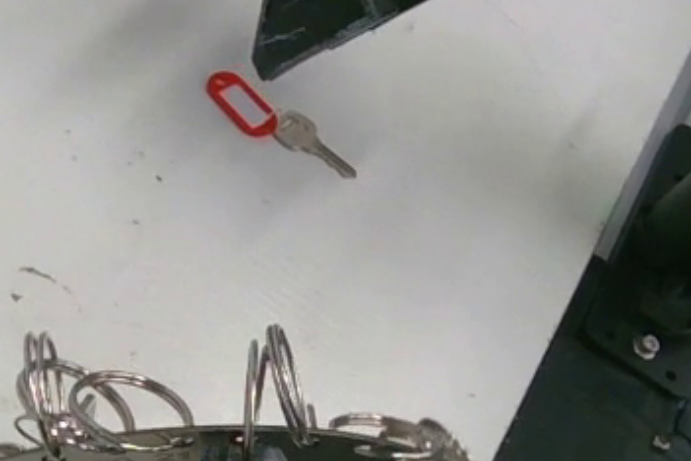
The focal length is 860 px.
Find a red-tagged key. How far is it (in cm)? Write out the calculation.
Position in the image: (225, 85)
Edges: (213, 73), (271, 135)
Size in the image = √((271 - 213)² + (135 - 73)²) = 85 px
True size ≈ 4.9 cm
Distance = focal length × true size / size in the image = 860 × 4.9 / 85 = 49.6 cm
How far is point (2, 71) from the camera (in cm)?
44.6
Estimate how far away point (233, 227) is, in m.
0.44
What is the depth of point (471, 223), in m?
0.48
